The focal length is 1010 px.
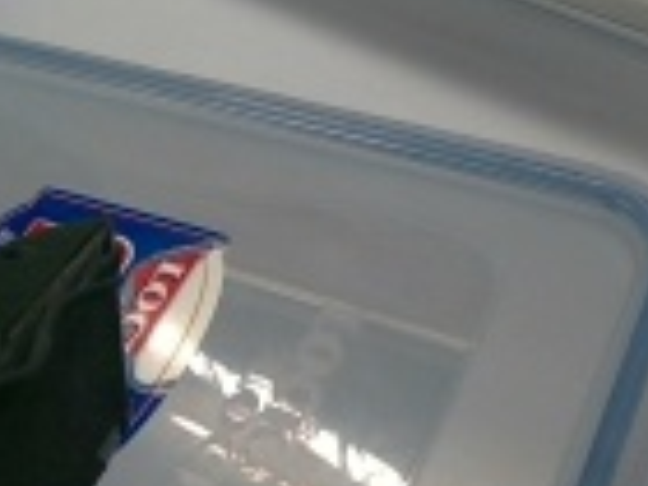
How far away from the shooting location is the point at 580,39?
0.29 meters

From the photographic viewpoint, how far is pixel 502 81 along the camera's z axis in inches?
11.37

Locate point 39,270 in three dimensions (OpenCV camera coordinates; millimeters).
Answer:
(-24, 2, 86)

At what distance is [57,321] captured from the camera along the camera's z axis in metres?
0.08

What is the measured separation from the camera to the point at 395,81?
0.980ft

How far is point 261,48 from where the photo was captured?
1.057 ft

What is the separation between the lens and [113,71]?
211 mm

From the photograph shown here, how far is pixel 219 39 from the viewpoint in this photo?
0.33 m

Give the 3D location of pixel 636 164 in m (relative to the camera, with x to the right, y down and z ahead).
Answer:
(0.083, -0.021, 0.260)

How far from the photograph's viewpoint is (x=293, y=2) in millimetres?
334

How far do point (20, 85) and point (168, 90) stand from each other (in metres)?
0.04

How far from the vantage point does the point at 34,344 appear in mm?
78

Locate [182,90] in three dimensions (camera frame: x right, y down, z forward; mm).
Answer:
(-28, -31, 204)
